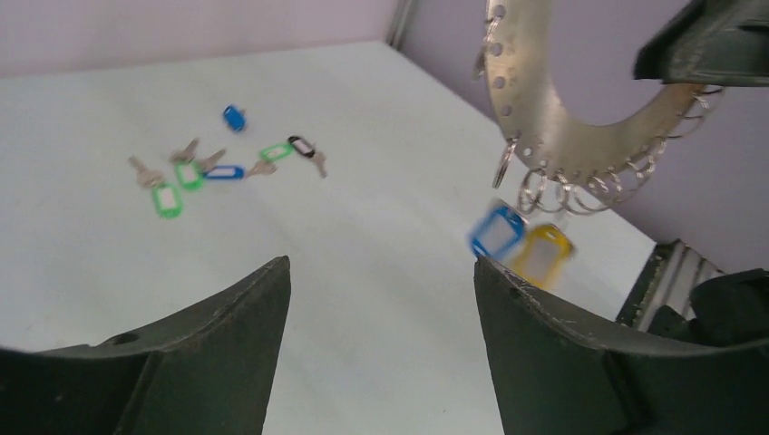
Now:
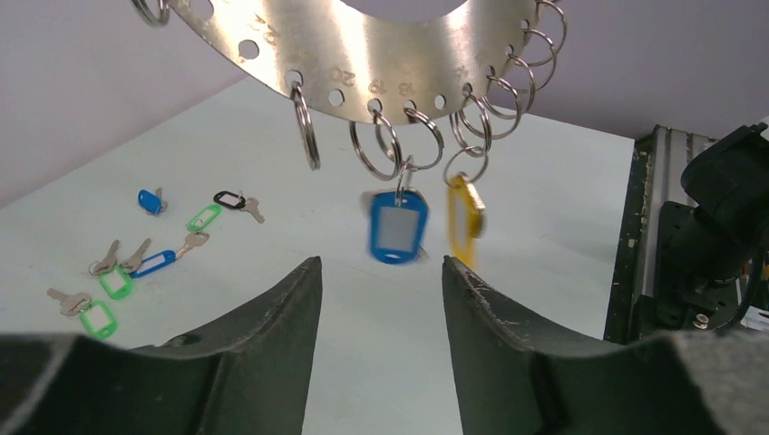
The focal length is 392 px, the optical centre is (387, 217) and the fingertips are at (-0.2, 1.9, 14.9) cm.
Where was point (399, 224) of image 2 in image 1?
[500, 233]
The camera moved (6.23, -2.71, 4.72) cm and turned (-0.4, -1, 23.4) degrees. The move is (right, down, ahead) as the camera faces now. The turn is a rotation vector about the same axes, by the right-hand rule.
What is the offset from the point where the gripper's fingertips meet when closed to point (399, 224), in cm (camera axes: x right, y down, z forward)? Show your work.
In image 1: (500, 233)
Lens distortion: small
Corrected for the turn = (500, 233) rotated by (0.4, 1, -23.4) degrees = (504, 183)
Shift in x = 504 - 399 = 105 px
Pixels from centre = 504 - 387 = 117 px
Depth = (focal length * move right - pixels from centre * move ahead) / shift = (392 * 6.23 - 117 * 4.72) / 105 = (2442.16 - 552.24) / 105 = 1889.92 / 105 = 18.0 cm
Right of the camera = (x - centre x) * depth / focal length = (399 - 387) * 18.0 / 392 = 0.6 cm
Down from the camera = (y - centre y) * depth / focal length = (224 - 217) * 18.0 / 392 = 0.3 cm
Offset = (right, down, depth) - fingertips = (0.6, 0.3, 18.0) - (-0.2, 1.9, 14.9) = (0.8, -1.6, 3.1) cm
Between the fingers? no
